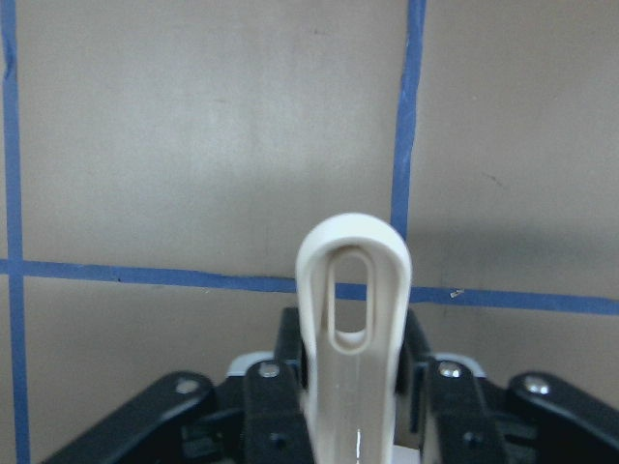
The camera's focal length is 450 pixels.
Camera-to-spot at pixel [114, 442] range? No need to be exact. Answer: around 3 inches
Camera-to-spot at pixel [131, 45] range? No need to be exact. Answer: around 10 inches
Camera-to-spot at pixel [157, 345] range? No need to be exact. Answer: around 11 inches
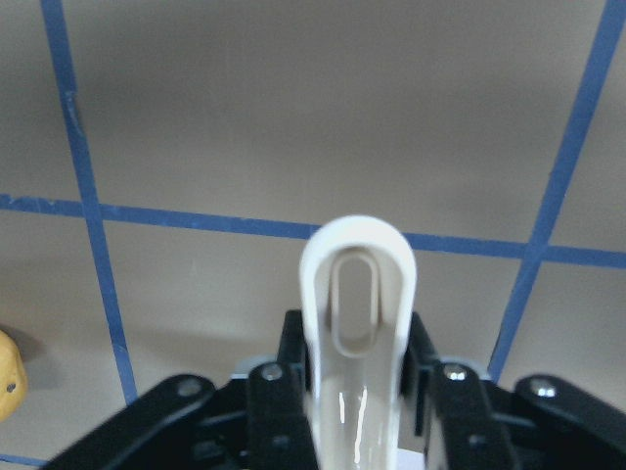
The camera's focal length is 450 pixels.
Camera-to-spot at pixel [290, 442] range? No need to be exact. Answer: around 3 inches
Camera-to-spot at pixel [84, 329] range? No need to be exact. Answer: around 12 inches
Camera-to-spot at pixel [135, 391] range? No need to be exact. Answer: around 12 inches
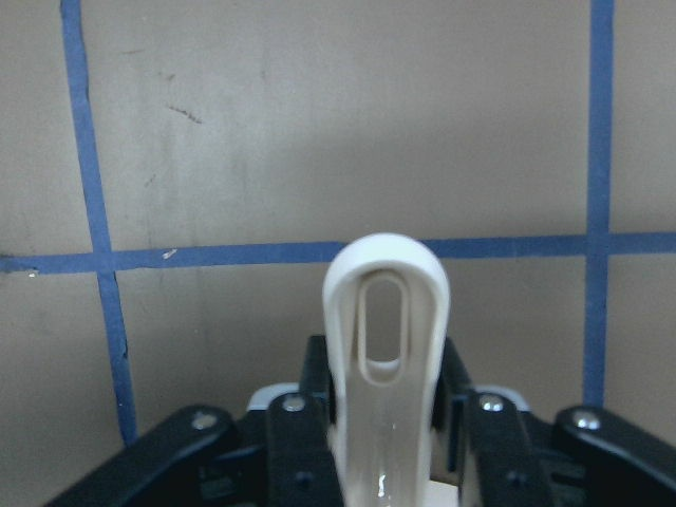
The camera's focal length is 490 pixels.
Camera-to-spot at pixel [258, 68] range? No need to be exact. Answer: around 9 inches
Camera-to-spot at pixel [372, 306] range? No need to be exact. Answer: around 9 inches
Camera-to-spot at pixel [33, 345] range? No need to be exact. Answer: around 10 inches
